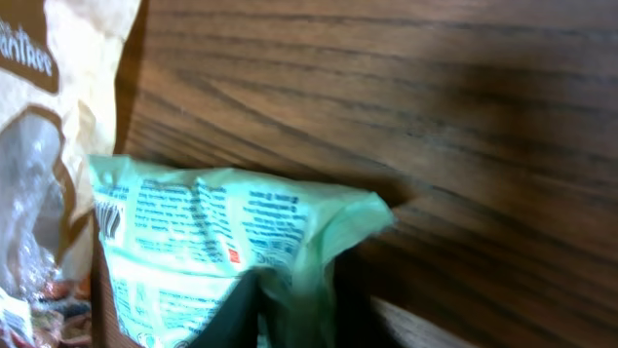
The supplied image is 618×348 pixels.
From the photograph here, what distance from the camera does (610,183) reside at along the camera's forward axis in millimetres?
69

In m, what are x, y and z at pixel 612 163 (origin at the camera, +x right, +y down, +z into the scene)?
(0.066, -0.002, 0.069)

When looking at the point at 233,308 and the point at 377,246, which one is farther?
the point at 377,246

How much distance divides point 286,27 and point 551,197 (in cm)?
8.6

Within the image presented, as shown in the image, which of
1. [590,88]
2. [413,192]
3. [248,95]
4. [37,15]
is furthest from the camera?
[37,15]

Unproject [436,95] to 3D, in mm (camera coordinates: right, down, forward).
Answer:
(33, -21, 82)

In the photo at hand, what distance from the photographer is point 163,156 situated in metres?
0.135

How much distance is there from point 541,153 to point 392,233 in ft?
0.139

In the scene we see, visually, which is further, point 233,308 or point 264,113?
point 264,113

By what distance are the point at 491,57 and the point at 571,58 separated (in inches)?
0.60

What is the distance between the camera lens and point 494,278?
0.083m

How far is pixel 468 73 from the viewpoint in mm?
78

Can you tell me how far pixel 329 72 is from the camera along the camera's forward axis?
0.311 ft

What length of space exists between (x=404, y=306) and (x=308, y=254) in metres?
0.036

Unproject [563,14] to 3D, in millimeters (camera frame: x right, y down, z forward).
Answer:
(55, -35, 68)

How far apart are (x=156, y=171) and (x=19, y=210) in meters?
0.094

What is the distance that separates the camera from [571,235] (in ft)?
0.243

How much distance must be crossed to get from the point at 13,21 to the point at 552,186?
8.89 inches

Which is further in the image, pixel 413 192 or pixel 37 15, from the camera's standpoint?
pixel 37 15

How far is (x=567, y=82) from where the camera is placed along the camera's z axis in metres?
0.070

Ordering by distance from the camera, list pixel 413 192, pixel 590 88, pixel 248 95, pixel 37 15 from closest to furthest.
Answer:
pixel 590 88
pixel 413 192
pixel 248 95
pixel 37 15

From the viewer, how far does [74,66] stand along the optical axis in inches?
5.23

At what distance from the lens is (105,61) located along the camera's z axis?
12.6cm
